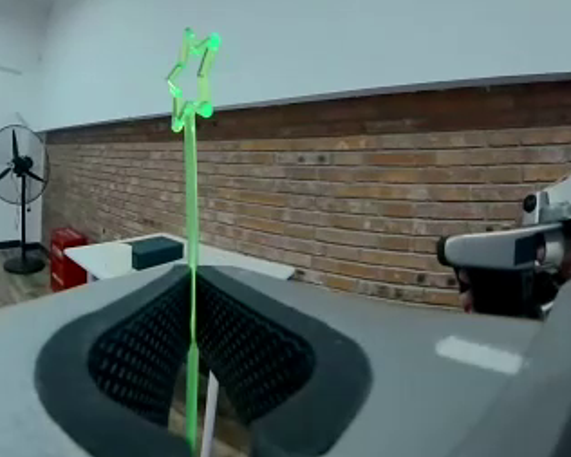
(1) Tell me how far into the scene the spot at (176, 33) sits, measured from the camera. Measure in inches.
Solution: Its depth is about 42.9 in.
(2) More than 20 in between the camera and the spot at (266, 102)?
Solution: yes
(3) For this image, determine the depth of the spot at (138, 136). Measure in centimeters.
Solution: It's roughly 149.3 cm from the lens.
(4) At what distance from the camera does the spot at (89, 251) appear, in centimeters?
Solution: Somewhere near 101.2 cm.
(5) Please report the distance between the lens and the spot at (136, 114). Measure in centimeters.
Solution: 128.8 cm or so.
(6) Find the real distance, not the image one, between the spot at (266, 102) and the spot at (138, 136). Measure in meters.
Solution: The distance is about 0.992 m.
